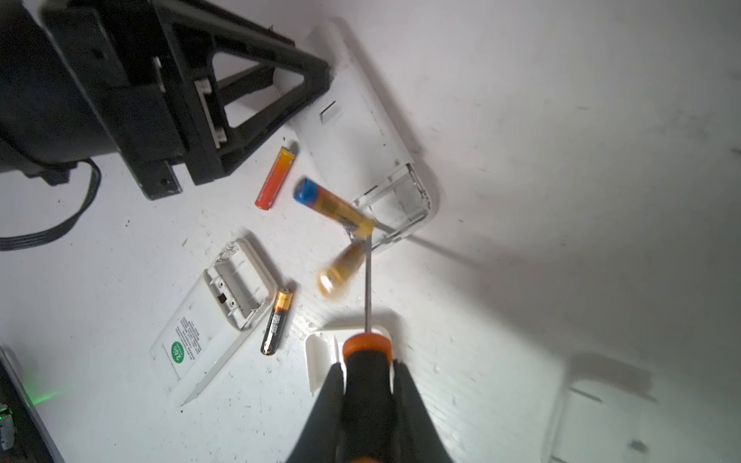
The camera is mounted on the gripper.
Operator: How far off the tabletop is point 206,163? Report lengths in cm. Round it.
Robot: It's 6 centimeters up.
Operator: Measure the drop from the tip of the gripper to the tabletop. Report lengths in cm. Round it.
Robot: The tips are 6 centimeters up.
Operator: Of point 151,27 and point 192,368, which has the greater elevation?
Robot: It's point 151,27.
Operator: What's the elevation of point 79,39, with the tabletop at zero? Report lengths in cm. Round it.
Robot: Its height is 11 centimeters.
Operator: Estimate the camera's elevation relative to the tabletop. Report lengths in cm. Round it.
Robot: The camera is at 15 centimeters.
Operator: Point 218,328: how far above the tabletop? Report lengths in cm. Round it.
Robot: It's 2 centimeters up.
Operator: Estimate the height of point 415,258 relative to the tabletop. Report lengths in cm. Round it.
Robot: It's 0 centimeters up.
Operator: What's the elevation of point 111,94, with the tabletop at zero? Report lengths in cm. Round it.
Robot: Its height is 10 centimeters.
